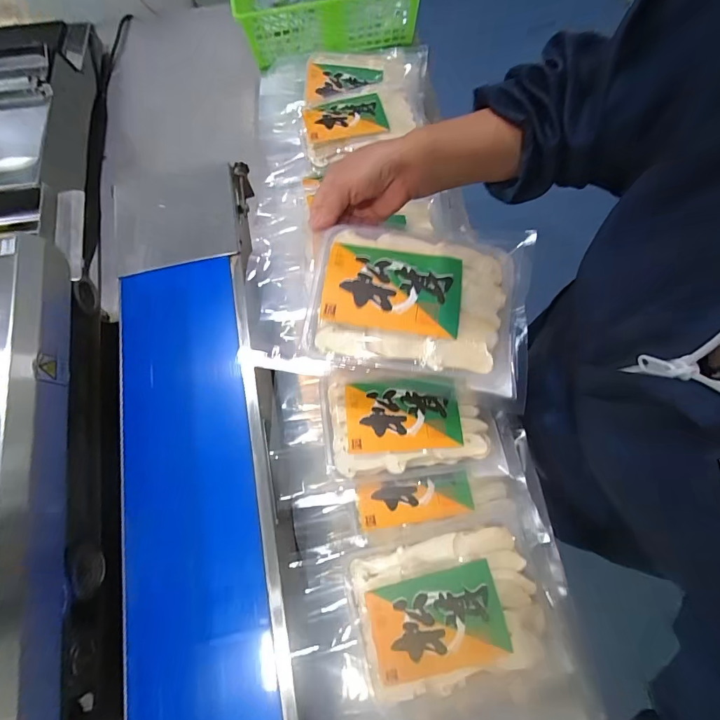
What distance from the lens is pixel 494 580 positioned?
368 millimetres

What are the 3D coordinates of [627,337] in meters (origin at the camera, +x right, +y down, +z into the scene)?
(0.169, -0.014, 0.248)

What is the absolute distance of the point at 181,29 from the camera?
0.854m

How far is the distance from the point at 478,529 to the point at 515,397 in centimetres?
14.7

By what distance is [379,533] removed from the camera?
40.9 cm

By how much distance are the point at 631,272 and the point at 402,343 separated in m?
0.171

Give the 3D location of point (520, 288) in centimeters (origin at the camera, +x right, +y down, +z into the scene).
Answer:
(14.6, -6.5, 36.0)

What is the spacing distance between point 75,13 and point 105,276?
181.3 centimetres

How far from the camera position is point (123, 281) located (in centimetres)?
48.5

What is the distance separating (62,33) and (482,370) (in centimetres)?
99.1

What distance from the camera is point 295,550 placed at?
1.312 ft

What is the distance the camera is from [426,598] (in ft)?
1.180

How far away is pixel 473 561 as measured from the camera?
0.373 m

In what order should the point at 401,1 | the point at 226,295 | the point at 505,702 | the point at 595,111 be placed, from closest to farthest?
the point at 595,111, the point at 505,702, the point at 226,295, the point at 401,1

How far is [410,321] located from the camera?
13.40 inches

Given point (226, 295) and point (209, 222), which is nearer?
point (209, 222)

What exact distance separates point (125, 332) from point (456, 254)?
0.417 meters

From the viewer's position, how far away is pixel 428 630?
0.351m

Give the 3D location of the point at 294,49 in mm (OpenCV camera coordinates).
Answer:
(-124, -586, 743)

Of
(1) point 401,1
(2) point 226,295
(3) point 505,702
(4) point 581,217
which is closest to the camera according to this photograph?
(3) point 505,702

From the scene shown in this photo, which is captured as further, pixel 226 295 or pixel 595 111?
pixel 226 295

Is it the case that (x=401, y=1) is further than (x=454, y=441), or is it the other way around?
(x=401, y=1)

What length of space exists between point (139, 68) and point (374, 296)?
3.034 ft
